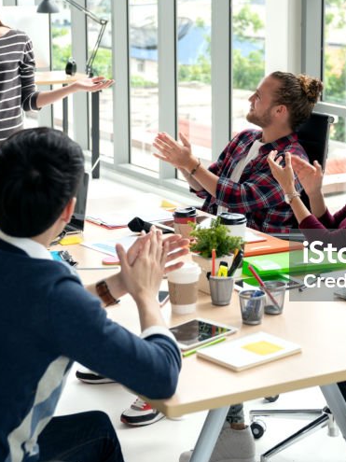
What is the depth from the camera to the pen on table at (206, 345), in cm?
228.1
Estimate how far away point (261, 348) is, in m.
2.264
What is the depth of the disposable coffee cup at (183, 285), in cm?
253.7
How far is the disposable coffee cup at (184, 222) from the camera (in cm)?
316.2
